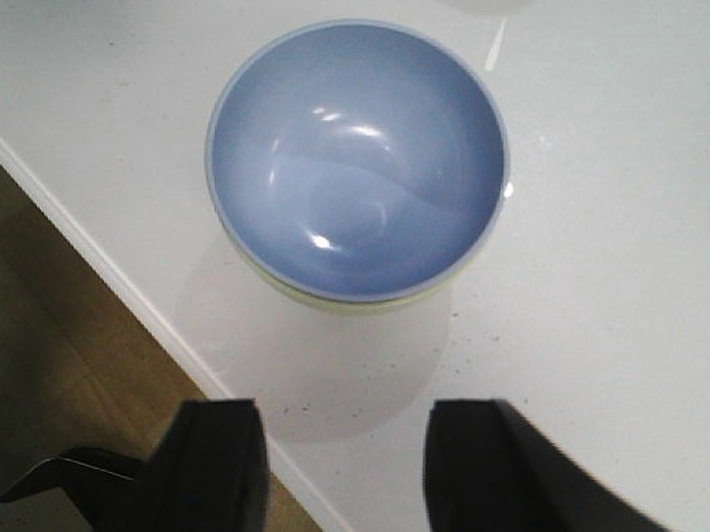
[request] How far is the surface at (424,328) from the surface at (48,112), in centimetres? No need to be exact.
[reply] approx. 25 centimeters
[request] Estimate depth: the surface at (706,133). Use centimetres. No need to be exact.
[reply] approx. 37 centimeters
[request] Depth to the surface at (424,328), please. Use centimetres. No need to be exact.
[reply] approx. 33 centimeters
[request] Taking depth into account, what's the distance between the surface at (149,363) and the surface at (706,133), in centimetres? No need to be exact.
[reply] approx. 92 centimeters
[request] What's the spatial distance between the surface at (151,450) and the surface at (237,297), in centimetres? No need to be exact.
[reply] approx. 78 centimeters
